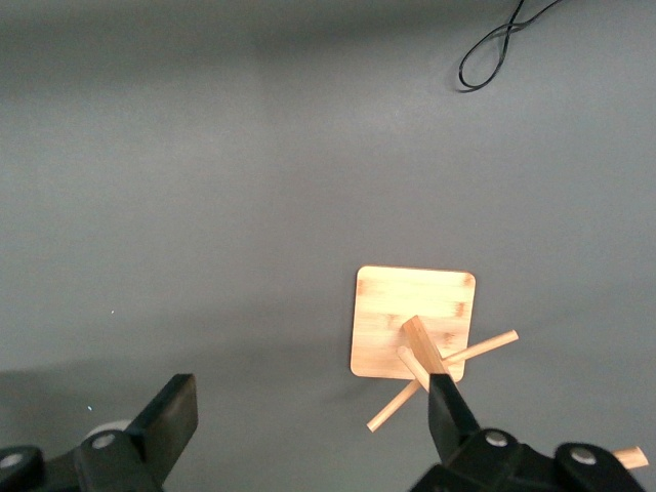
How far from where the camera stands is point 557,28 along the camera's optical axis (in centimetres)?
49.9

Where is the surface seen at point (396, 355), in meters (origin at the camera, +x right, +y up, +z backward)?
(0.093, -0.153, -0.565)

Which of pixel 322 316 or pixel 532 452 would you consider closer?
pixel 532 452

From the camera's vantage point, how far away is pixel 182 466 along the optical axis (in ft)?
2.013

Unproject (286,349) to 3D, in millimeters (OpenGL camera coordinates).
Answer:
(-64, -148, -578)

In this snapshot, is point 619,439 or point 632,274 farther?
point 619,439

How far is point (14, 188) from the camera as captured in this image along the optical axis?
549 millimetres

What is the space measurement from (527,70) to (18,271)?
75.5cm

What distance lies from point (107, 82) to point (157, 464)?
1.808ft

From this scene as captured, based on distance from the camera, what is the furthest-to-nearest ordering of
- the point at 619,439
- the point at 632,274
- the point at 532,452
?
the point at 619,439 > the point at 632,274 > the point at 532,452

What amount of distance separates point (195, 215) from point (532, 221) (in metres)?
0.464

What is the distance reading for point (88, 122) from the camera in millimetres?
532

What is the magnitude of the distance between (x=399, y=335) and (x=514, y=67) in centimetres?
38.7

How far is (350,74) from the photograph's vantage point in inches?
20.23

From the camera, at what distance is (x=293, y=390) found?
1.929 ft

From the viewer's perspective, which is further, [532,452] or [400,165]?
[400,165]

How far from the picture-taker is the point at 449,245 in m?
0.547

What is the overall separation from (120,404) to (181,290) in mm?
209

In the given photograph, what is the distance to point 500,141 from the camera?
0.523 meters

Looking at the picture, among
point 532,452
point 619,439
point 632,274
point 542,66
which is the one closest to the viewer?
point 532,452

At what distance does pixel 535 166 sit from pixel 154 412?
0.545 meters

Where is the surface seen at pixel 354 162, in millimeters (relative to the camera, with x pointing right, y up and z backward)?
(31, 114, -532)

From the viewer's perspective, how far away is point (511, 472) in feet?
0.306
